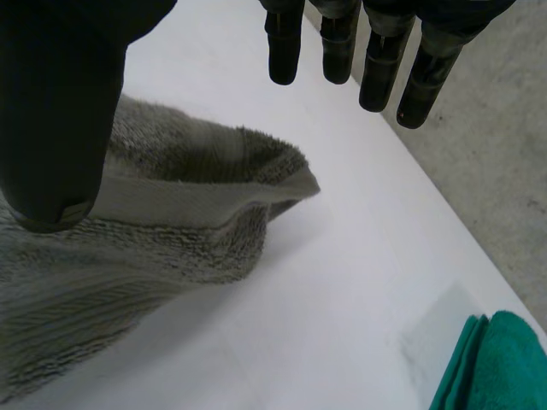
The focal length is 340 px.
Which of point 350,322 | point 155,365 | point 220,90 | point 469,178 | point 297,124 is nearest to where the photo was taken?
point 155,365

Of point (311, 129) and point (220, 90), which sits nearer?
point (220, 90)

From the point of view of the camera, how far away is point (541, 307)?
57.0 centimetres

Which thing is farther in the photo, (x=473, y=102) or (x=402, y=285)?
(x=473, y=102)

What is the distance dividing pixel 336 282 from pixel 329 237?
0.156 feet

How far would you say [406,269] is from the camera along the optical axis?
39.4 cm

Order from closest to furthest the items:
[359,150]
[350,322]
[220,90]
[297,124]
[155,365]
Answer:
1. [155,365]
2. [350,322]
3. [220,90]
4. [297,124]
5. [359,150]

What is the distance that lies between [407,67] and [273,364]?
22.72 inches

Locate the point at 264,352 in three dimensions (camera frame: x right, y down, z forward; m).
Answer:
(-0.004, 0.101, 0.226)

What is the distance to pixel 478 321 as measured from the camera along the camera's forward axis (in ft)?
1.336

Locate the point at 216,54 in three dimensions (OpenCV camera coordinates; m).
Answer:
(-0.063, -0.173, 0.392)

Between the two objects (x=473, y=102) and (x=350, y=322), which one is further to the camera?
(x=473, y=102)

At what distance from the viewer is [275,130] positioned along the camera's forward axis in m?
0.382

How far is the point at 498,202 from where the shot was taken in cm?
57.2

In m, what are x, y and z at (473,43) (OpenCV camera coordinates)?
(0.329, -0.258, 0.541)

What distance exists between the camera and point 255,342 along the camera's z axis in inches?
8.91

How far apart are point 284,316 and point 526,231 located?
518 millimetres

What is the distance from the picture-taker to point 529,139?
52.6 centimetres

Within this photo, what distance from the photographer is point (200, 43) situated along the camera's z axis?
38.4cm

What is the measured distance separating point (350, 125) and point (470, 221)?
0.295 metres

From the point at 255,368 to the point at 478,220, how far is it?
544 mm

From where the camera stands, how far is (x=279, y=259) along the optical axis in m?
0.280

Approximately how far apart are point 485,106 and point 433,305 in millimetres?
363
